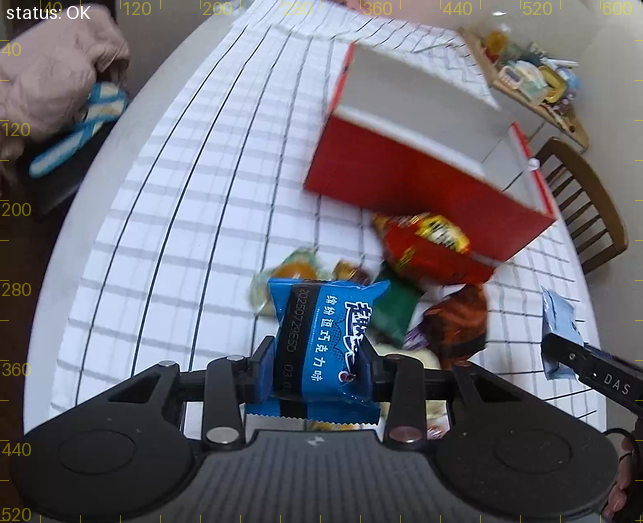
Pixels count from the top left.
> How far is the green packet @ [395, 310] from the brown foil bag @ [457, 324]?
5.7 centimeters
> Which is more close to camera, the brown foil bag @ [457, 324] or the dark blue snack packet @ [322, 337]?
The dark blue snack packet
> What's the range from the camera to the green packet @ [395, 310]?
26.8 centimeters
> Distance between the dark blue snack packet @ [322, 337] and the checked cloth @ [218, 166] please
26.0 centimeters
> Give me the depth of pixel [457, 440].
5.4 centimeters
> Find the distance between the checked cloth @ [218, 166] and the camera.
32.4 centimeters
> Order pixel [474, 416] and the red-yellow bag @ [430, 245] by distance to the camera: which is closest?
Pixel [474, 416]
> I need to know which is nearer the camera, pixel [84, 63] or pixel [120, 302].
Pixel [120, 302]
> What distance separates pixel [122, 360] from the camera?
20.6 centimeters
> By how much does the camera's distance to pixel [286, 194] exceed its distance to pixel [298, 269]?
7.4 centimeters
